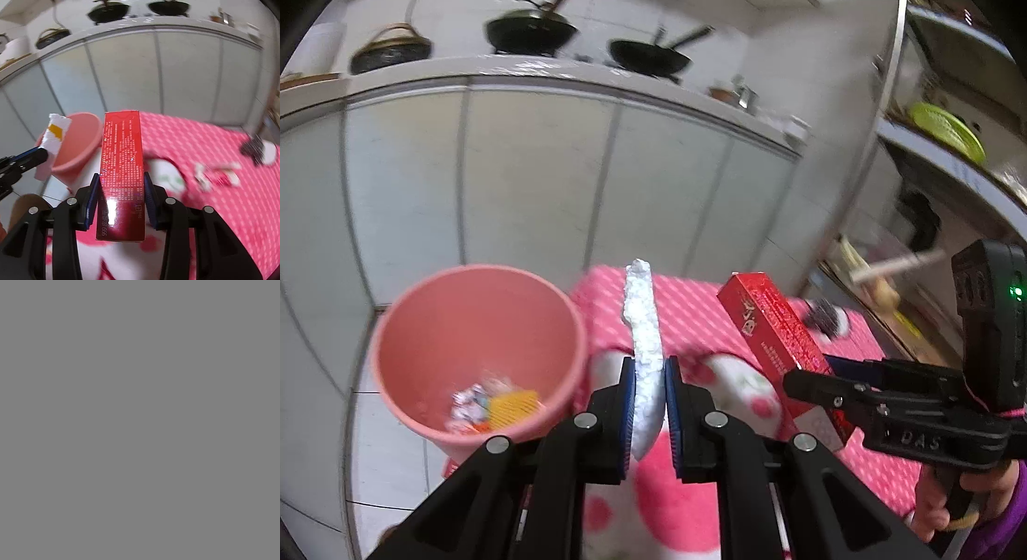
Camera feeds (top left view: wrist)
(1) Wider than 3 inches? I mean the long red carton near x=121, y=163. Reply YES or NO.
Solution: NO
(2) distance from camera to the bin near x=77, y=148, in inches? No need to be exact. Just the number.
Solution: 20
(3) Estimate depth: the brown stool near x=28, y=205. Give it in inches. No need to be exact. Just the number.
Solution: 11
